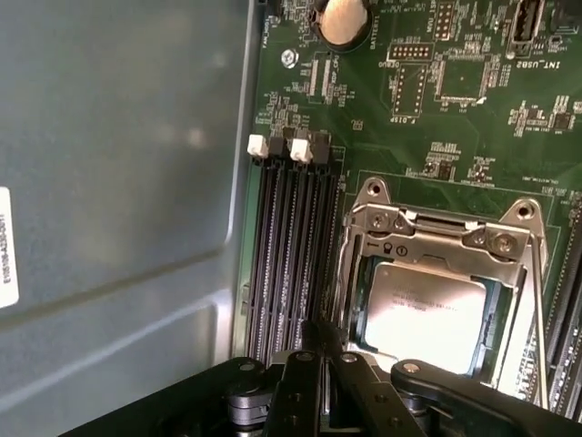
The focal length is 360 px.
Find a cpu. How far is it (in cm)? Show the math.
Location: (426, 309)
Edges: (367, 304), (481, 330)
Apparent span = √((481 − 367)² + (330 − 304)²) = 117 px
Physical span ≈ 4.4 cm
Distance from the camera = focal length × physical span / apparent span = 360 × 4.4 / 117 = 13.5 cm
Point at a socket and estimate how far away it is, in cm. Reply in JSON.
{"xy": [436, 274], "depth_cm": 13.8}
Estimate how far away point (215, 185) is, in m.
0.16
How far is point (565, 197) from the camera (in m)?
0.12
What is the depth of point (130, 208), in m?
0.12
